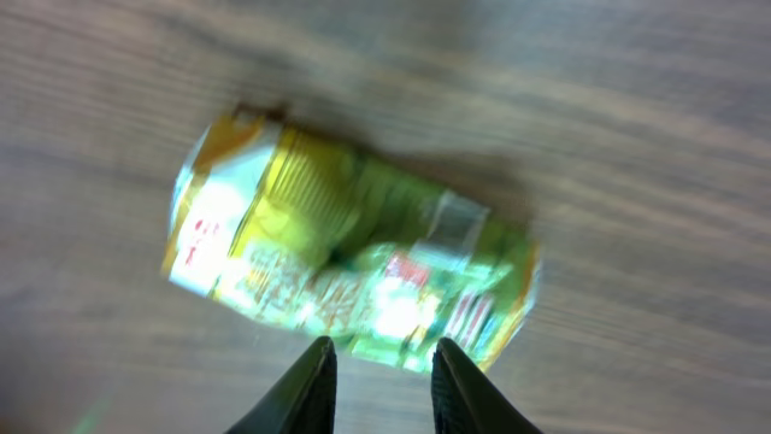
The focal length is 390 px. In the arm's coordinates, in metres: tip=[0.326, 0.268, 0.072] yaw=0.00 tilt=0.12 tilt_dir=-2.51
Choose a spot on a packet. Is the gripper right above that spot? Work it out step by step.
Packet: pixel (322, 240)
Where the gripper would land: (395, 250)
Offset right in the image ≈ -0.026 m
Offset up in the image ≈ 0.003 m
Image right, in the arm's axes = (cos(yaw), sin(yaw)) = (cos(0.00), sin(0.00)) = (1.000, 0.000)
Image up, in the arm's axes = (-sin(yaw), cos(yaw)) = (0.000, 1.000)
Move = offset right × image right + offset up × image up = -0.026 × (1.000, 0.000) + 0.003 × (0.000, 1.000) = (-0.026, 0.003) m
New position = tip + move = (0.326, 0.268) + (-0.026, 0.003) = (0.300, 0.271) m
Length of the move = √((-0.026)² + 0.003²) = 0.026 m
Lined up (within 0.02 m)? 0.026 ≥ 0.02, so no
